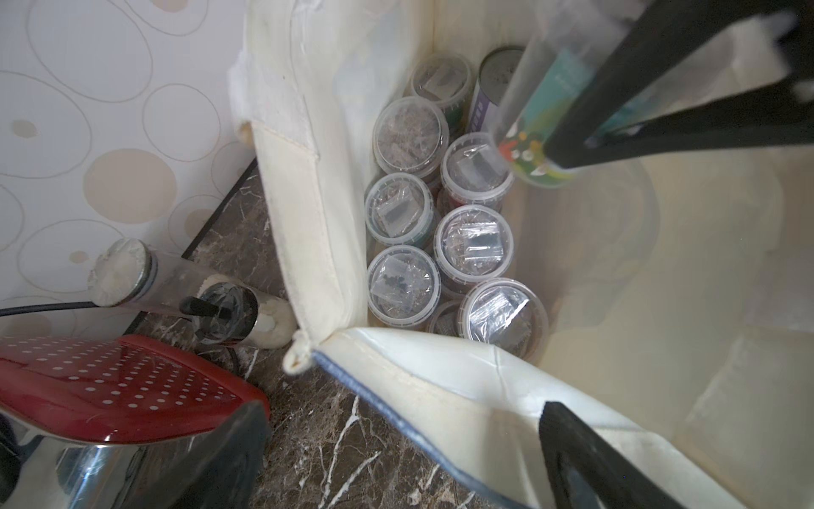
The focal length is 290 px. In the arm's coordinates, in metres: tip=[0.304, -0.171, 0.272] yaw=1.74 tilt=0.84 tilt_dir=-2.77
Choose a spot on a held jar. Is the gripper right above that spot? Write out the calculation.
Held jar: pixel (529, 146)
Where the gripper would land: (409, 410)
Error right in the image ≈ 0.054 m
Error up in the image ≈ 0.097 m
Image right, in the arm's axes = (cos(yaw), sin(yaw)) = (cos(1.74), sin(1.74)) = (-0.168, 0.986)
Image up, in the arm's axes = (-sin(yaw), cos(yaw)) = (-0.986, -0.168)
Move = error right * image right + error up * image up = 0.054 * (-0.168, 0.986) + 0.097 * (-0.986, -0.168) = (-0.105, 0.037) m
Goal = tip + move = (0.304, -0.171) + (-0.105, 0.037) = (0.199, -0.134) m
Length of the move = sqrt((-0.105)^2 + 0.037^2) = 0.111 m
Lined up (within 0.02 m)? 0.111 >= 0.02, so no
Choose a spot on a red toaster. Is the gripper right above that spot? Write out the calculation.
Red toaster: pixel (110, 383)
Where the gripper would land: (409, 410)
Error right in the image ≈ -0.301 m
Error up in the image ≈ 0.000 m
Image right, in the arm's axes = (cos(yaw), sin(yaw)) = (cos(1.74), sin(1.74)) = (-0.168, 0.986)
Image up, in the arm's axes = (-sin(yaw), cos(yaw)) = (-0.986, -0.168)
Move = error right * image right + error up * image up = -0.301 * (-0.168, 0.986) + 0.000 * (-0.986, -0.168) = (0.051, -0.297) m
Goal = tip + move = (0.304, -0.171) + (0.051, -0.297) = (0.355, -0.468) m
Length of the move = sqrt(0.051^2 + (-0.297)^2) = 0.301 m
Lined up (within 0.02 m)? 0.301 >= 0.02, so no
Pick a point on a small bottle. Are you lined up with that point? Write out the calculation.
Small bottle: pixel (220, 308)
Where the gripper would land: (409, 410)
Error right in the image ≈ -0.231 m
Error up in the image ≈ 0.067 m
Image right, in the arm's axes = (cos(yaw), sin(yaw)) = (cos(1.74), sin(1.74)) = (-0.168, 0.986)
Image up, in the arm's axes = (-sin(yaw), cos(yaw)) = (-0.986, -0.168)
Move = error right * image right + error up * image up = -0.231 * (-0.168, 0.986) + 0.067 * (-0.986, -0.168) = (-0.027, -0.239) m
Goal = tip + move = (0.304, -0.171) + (-0.027, -0.239) = (0.277, -0.410) m
Length of the move = sqrt((-0.027)^2 + (-0.239)^2) = 0.241 m
Lined up (within 0.02 m)? 0.241 >= 0.02, so no
